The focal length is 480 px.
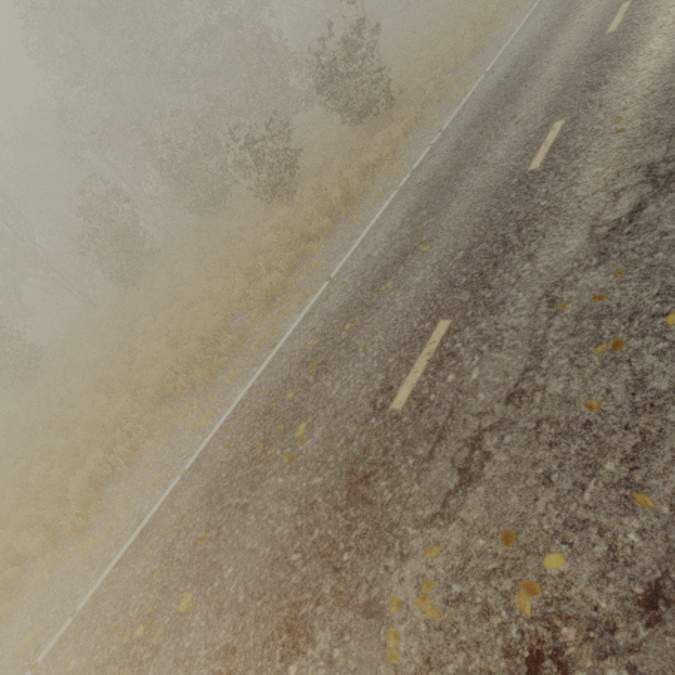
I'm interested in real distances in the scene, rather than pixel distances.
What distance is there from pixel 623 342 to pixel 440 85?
14.8 meters

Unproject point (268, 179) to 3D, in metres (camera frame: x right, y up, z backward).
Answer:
(-2.49, 5.40, -16.91)

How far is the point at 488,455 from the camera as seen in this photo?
4432 mm

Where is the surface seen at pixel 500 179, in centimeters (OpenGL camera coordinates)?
(270, 262, -862)

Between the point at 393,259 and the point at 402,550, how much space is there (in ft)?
18.5

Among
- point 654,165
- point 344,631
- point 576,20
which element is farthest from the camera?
point 576,20

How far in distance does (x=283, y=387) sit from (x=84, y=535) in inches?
185

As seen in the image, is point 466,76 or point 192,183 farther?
point 192,183

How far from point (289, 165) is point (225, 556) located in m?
14.4

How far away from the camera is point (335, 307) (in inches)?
342

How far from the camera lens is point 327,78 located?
16377 millimetres

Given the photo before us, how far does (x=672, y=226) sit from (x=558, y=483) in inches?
131

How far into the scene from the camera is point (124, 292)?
23.7 metres

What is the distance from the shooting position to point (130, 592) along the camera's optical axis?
18.9 ft

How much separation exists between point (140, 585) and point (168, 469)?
2.55m

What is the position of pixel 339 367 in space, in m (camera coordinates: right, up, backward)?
(0.00, -0.47, -6.96)

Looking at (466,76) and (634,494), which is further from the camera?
(466,76)

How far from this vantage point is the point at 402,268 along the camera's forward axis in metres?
8.23

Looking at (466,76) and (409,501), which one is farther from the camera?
(466,76)

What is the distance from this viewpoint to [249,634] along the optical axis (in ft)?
14.0

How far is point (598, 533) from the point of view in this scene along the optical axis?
3.48 meters

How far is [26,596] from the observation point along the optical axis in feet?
24.7

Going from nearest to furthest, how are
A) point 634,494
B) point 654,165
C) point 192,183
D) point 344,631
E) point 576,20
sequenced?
point 634,494, point 344,631, point 654,165, point 576,20, point 192,183
